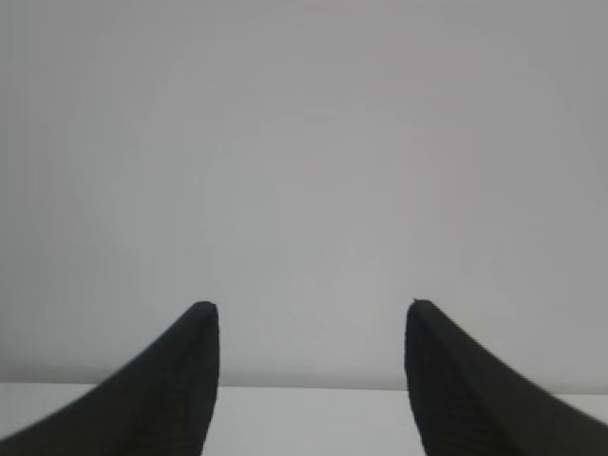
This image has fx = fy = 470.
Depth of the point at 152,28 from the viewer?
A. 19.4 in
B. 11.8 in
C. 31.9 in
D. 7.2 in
A

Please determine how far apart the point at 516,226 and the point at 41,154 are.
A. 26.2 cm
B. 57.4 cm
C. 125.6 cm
B

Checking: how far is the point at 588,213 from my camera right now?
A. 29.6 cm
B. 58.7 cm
B

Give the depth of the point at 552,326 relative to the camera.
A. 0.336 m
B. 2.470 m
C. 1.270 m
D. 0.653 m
D

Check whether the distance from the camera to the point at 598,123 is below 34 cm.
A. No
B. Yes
A

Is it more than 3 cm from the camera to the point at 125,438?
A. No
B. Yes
B

